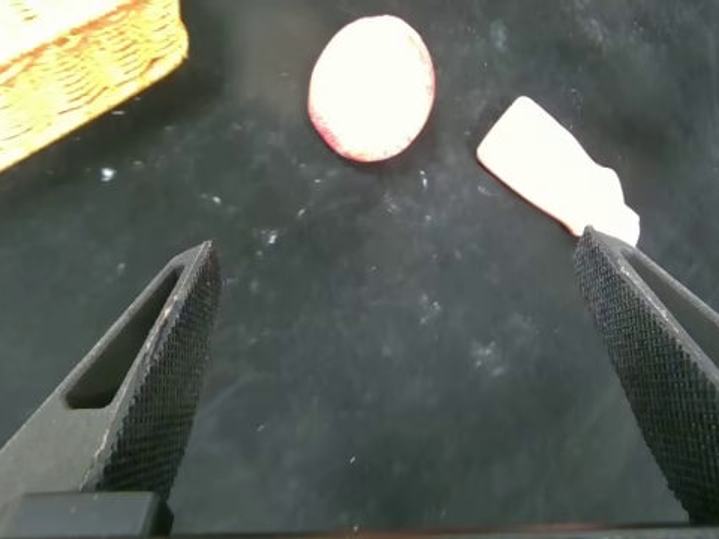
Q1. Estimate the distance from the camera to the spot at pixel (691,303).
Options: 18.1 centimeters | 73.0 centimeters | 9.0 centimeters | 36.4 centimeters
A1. 9.0 centimeters

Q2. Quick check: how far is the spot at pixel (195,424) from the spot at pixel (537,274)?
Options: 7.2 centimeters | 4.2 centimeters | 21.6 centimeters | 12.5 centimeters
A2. 21.6 centimeters

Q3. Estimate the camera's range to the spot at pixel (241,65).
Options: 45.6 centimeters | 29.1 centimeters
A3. 29.1 centimeters

